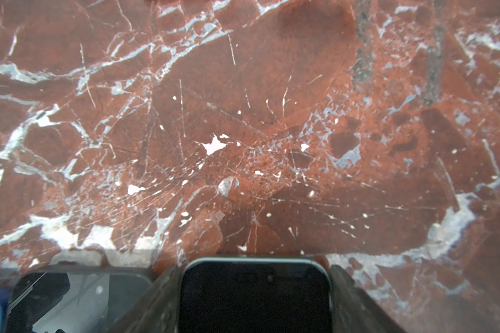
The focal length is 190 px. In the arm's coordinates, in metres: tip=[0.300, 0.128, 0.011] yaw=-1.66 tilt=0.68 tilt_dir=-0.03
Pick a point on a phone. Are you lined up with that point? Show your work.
Phone: pixel (239, 294)
Spot straight below the gripper: (254, 273)
Error right in the picture ≈ -0.007 m
Error up in the picture ≈ -0.009 m
Picture right, in the arm's axes = (cos(yaw), sin(yaw)) = (cos(-1.66), sin(-1.66)) = (-0.089, -0.996)
Picture up, in the arm's axes = (-sin(yaw), cos(yaw)) = (0.996, -0.089)
Move = error right × picture right + error up × picture up = -0.007 × (-0.089, -0.996) + (-0.009) × (0.996, -0.089) = (-0.008, 0.008) m
Target = tip + move = (0.300, 0.128) + (-0.008, 0.008) = (0.292, 0.136) m
Distance to move = √((-0.008)² + 0.008²) = 0.011 m
Lined up (within 0.02 m)? 0.011 < 0.02, so yes
